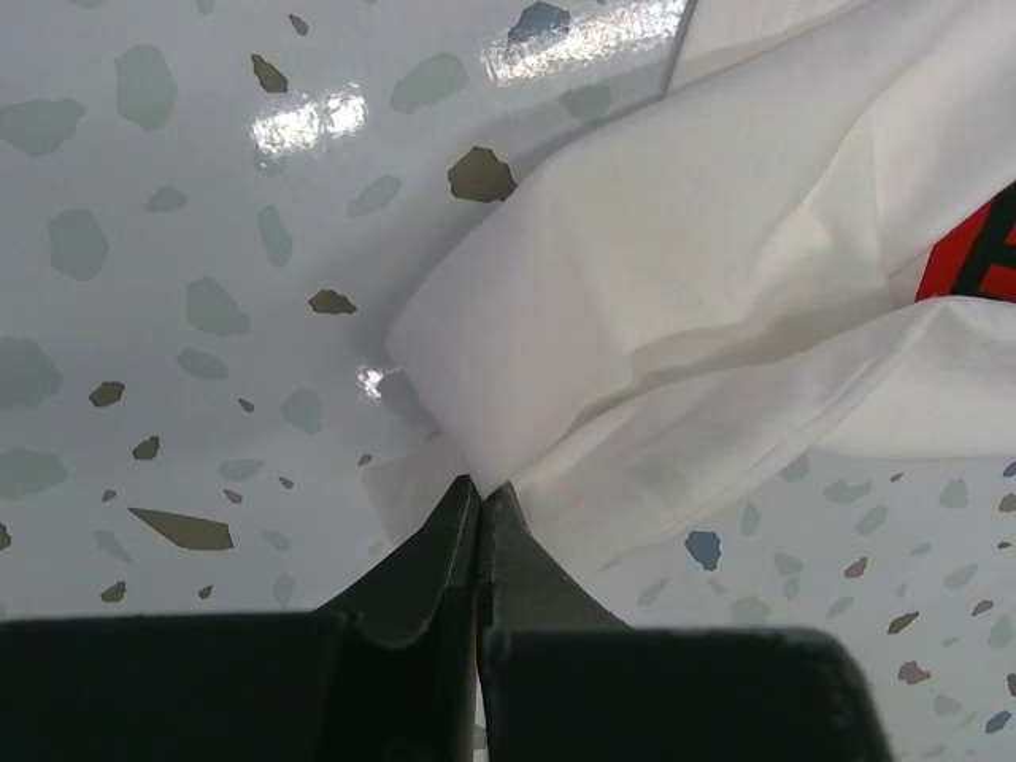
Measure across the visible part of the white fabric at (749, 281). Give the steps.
Actual size ≈ 17.5 cm
Endpoints: (411, 377), (959, 222)
Size in pixels = √((959 − 411)² + (377 − 222)²) = 569 px
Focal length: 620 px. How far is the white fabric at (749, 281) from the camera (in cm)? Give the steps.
Depth = focal length × actual size ÷ size in pixels = 620 × 17.5 ÷ 569 = 19.1 cm
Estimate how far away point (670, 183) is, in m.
0.174
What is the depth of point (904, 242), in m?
0.192
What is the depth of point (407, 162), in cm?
16.7
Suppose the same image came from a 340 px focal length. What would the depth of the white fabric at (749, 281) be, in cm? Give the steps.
Depth = focal length × actual size ÷ size in pixels = 340 × 17.5 ÷ 569 = 10.5 cm
